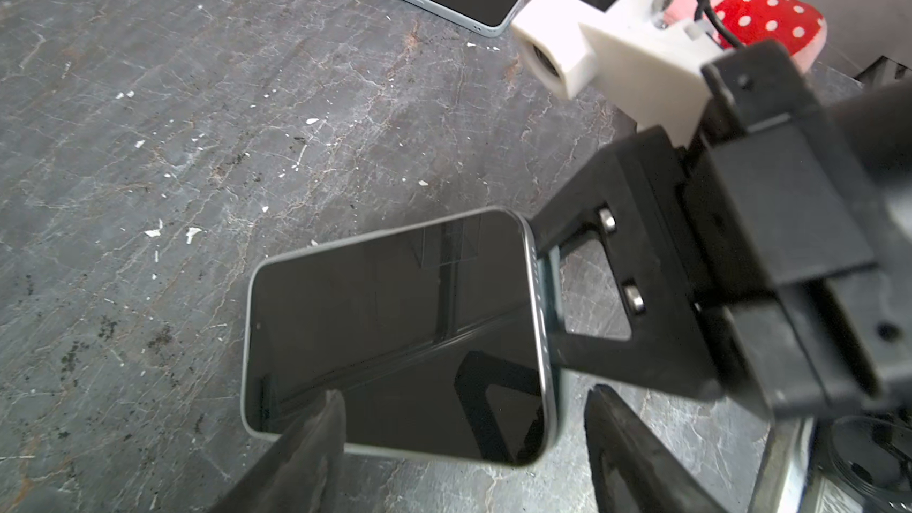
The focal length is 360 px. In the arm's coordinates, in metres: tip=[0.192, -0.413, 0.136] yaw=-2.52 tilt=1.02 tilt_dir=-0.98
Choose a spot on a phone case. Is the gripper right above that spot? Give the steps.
Phone case: pixel (447, 14)
Where the gripper would land: (460, 421)
Offset right in the image ≈ -0.011 m
Offset up in the image ≈ 0.334 m
Image right, in the arm's axes = (cos(yaw), sin(yaw)) = (cos(-2.52), sin(-2.52)) = (-0.813, -0.582)
Image up, in the arm's axes = (-sin(yaw), cos(yaw)) = (0.582, -0.813)
Move = offset right × image right + offset up × image up = -0.011 × (-0.813, -0.582) + 0.334 × (0.582, -0.813) = (0.203, -0.265) m
Goal = tip + move = (0.192, -0.413) + (0.203, -0.265) = (0.395, -0.678) m
Distance to move = √(0.203² + (-0.265)²) = 0.334 m
Lined up (within 0.02 m)? 0.334 ≥ 0.02, so no
